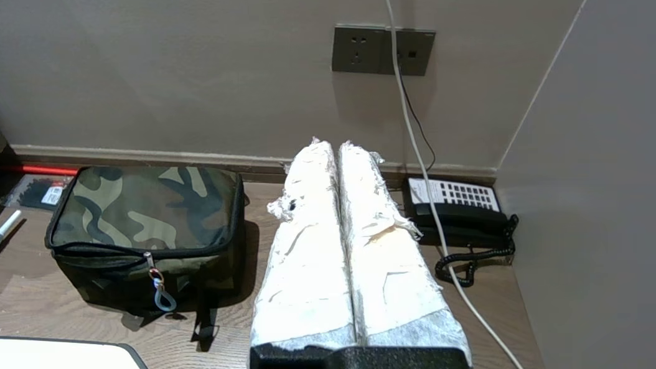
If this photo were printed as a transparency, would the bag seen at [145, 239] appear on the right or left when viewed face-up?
Left
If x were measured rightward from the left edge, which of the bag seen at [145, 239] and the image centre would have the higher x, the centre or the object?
The centre
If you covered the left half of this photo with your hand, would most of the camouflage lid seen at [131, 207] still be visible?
No
